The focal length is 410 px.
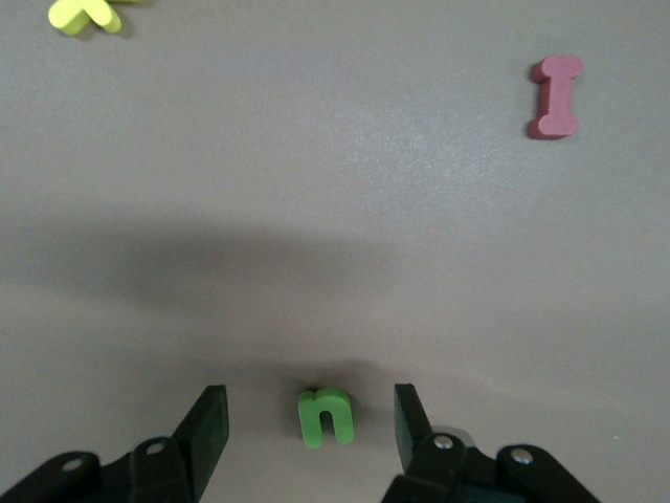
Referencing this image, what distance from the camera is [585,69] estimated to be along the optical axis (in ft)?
0.563

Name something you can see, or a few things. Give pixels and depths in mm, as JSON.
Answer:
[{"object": "red letter", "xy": [555, 96], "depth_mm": 165}, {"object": "small green letter", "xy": [326, 398], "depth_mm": 177}]

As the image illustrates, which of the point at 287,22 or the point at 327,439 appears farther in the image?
the point at 327,439

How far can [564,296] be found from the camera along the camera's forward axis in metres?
0.183

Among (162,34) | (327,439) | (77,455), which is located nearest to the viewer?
(77,455)

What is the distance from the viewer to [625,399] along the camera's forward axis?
0.190 meters

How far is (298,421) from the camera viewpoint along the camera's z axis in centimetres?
18.6

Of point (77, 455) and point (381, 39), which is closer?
point (77, 455)

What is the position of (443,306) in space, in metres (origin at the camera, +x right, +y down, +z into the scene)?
(0.048, 0.024, 0.182)

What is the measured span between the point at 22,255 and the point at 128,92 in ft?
0.275

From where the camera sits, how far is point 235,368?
182mm

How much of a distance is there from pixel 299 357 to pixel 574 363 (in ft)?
0.417

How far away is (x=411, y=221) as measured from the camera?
0.177 m

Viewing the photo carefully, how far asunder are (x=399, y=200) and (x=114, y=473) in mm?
137

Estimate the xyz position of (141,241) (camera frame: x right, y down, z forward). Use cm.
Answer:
(-8.5, -0.5, 17.5)

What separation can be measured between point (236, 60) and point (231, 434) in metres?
0.165

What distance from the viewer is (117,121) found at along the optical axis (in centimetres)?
16.8

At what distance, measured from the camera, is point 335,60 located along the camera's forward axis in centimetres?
16.8
